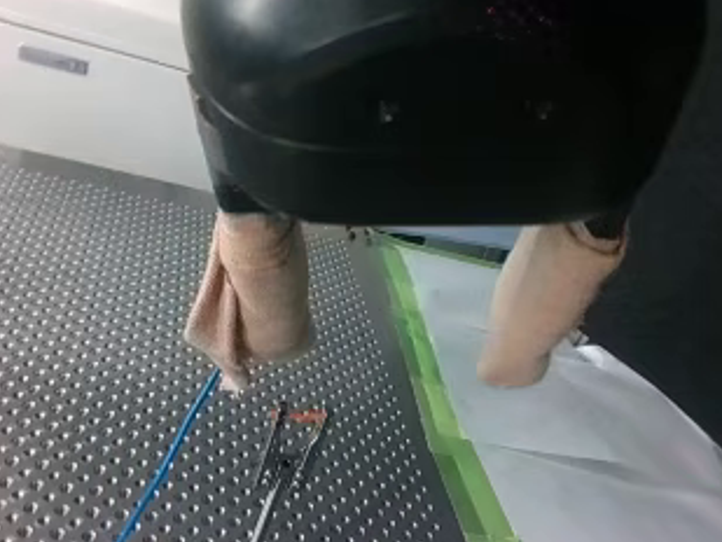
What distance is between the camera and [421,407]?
0.72m

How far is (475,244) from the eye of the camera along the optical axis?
1130 mm

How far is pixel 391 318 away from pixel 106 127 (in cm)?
78.7

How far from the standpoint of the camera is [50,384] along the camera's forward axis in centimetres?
58.5

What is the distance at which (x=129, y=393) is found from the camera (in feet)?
1.98

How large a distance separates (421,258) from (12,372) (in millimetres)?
608

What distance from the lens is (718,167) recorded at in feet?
2.92

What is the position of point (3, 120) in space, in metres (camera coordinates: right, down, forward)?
(-0.650, -0.274, 1.306)

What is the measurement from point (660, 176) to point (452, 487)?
55.4 cm

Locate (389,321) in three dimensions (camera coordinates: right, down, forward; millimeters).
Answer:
(34, 61, 853)

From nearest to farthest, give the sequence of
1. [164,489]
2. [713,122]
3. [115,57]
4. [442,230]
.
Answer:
[164,489], [713,122], [442,230], [115,57]

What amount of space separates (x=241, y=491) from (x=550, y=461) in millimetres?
335

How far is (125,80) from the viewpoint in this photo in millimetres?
1329

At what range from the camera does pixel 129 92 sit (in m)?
1.34

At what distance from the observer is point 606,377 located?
3.128 feet

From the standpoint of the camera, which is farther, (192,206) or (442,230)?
(442,230)

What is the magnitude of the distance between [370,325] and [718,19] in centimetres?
58.1

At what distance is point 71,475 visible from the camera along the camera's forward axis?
51.4cm

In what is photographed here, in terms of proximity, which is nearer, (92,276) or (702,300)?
(92,276)

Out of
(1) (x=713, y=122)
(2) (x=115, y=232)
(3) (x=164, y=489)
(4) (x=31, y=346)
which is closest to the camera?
(3) (x=164, y=489)

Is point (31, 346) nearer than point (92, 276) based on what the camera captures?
Yes

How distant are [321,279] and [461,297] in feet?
0.70

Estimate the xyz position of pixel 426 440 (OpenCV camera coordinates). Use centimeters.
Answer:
(6.3, 16.4, 68.1)
